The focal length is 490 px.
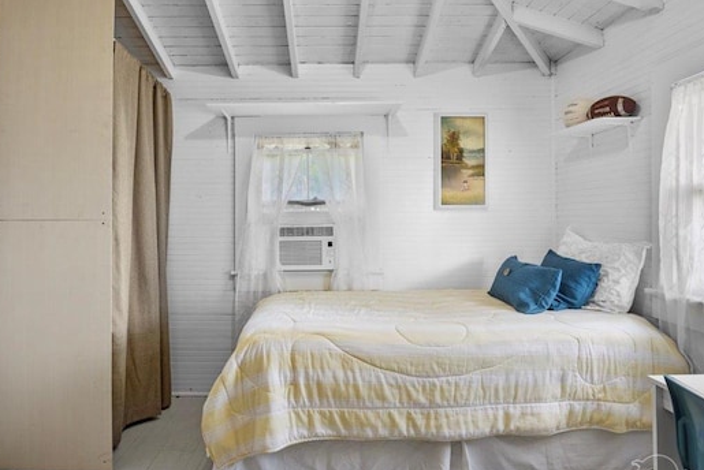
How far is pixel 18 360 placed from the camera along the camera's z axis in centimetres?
239

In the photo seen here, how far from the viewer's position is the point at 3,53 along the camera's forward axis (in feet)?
7.92

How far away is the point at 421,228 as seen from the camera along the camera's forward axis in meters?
3.82

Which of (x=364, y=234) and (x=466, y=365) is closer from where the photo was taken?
(x=466, y=365)

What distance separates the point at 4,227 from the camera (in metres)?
2.39

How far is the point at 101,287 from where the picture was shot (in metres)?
2.43

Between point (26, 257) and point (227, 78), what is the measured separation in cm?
197

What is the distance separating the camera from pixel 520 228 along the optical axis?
3.86 m

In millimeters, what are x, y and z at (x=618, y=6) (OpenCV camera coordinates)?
(1549, -1337, 2996)

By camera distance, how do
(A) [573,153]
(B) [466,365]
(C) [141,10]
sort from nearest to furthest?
(B) [466,365] → (C) [141,10] → (A) [573,153]

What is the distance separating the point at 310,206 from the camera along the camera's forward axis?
3.65 m

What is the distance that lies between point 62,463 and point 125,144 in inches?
68.6

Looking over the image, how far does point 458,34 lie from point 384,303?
6.39 feet

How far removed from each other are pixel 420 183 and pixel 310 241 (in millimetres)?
953

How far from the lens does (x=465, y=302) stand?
9.93 ft

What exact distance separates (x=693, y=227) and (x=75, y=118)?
10.1ft

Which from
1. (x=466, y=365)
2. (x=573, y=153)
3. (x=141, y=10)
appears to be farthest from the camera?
(x=573, y=153)

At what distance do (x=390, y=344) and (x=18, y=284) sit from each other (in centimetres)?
191

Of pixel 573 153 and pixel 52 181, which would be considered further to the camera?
pixel 573 153

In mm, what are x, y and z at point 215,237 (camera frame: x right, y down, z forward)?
(-1051, 17, 3684)

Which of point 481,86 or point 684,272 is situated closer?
point 684,272

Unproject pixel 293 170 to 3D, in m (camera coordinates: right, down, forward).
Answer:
(-0.45, -0.49, 3.65)

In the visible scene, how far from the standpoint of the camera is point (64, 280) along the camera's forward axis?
2.41 meters
